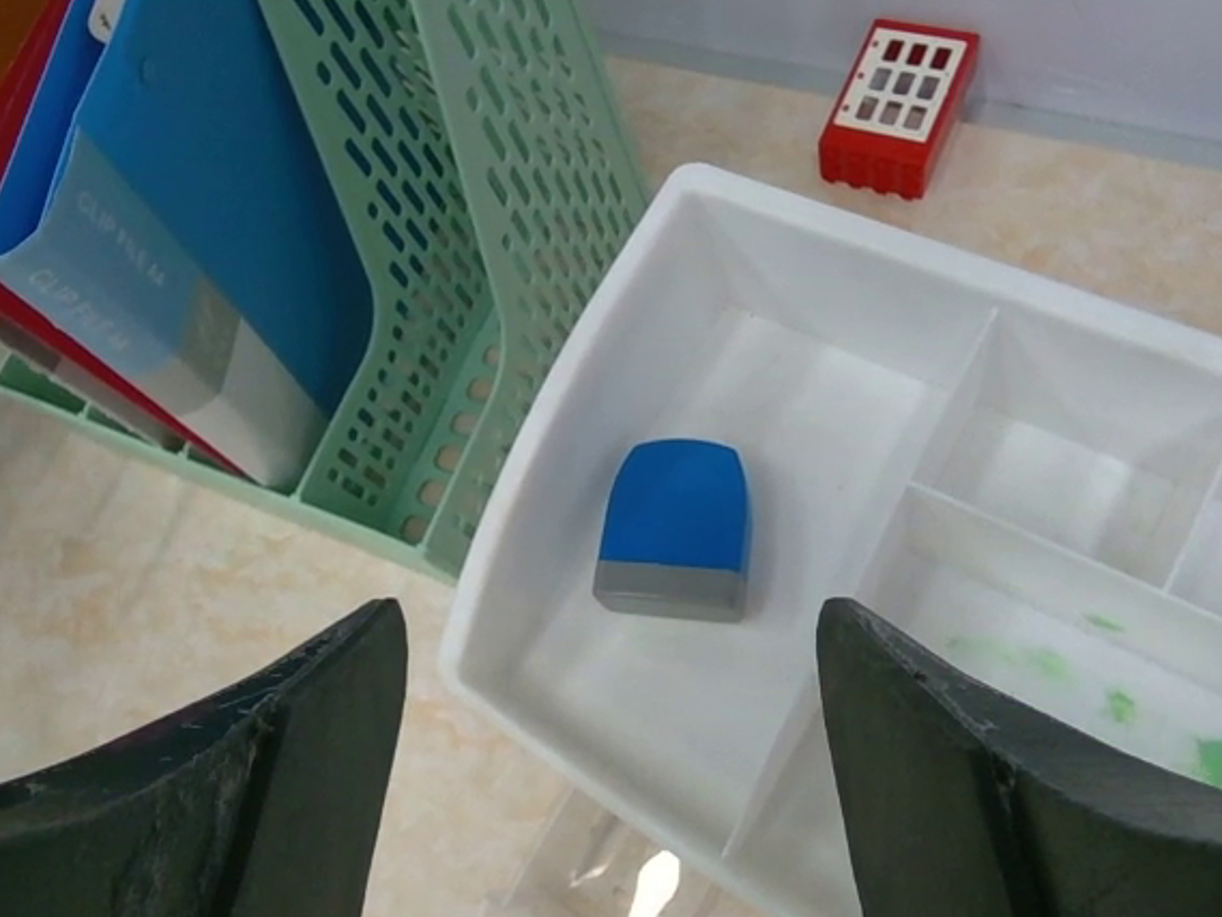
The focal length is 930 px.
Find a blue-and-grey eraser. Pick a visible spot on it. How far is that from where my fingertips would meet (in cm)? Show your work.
Where the fingertips would meet: at (611, 618), depth ≈ 14.9 cm
Blue-and-grey eraser: at (677, 516), depth ≈ 27.7 cm
Forward = object depth − fingertip depth = 27.7 − 14.9 = 12.8 cm
Right of the fingertips ≈ 1.6 cm
Down from the fingertips ≈ -1.2 cm
Total distance = √(forward² + right² + down²) = √(12.8² + 1.6² + (-1.2)²) = 13.0 cm
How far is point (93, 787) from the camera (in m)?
0.075
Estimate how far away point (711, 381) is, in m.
0.309
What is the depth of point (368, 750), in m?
0.124
